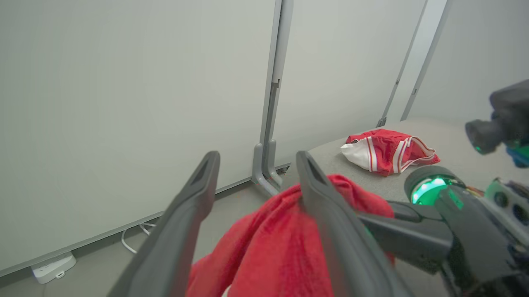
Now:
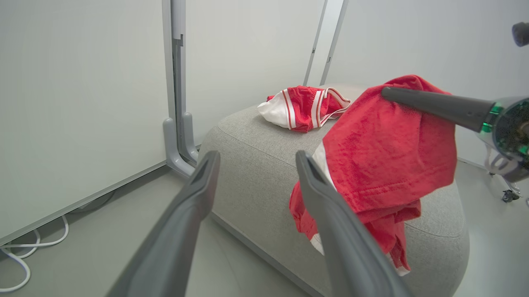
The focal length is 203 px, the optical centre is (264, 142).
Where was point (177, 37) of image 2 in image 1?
[275, 81]
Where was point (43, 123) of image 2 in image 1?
[183, 143]
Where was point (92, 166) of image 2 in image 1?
hidden
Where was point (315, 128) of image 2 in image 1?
[395, 173]
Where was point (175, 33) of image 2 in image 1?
[274, 78]
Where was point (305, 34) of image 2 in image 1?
[389, 67]
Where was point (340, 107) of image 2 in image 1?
[424, 155]
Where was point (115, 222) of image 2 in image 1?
[211, 221]
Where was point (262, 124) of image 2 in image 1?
[344, 163]
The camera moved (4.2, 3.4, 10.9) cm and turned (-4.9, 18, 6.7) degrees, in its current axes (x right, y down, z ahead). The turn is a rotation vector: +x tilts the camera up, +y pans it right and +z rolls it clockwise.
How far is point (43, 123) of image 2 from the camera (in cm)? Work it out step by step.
In image 1: (183, 143)
Lens distortion: too large to triangulate
Estimated depth ≈ 41.0 cm
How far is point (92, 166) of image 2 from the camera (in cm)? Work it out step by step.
In image 1: hidden, so can't triangulate
Estimated depth ≈ 53.2 cm
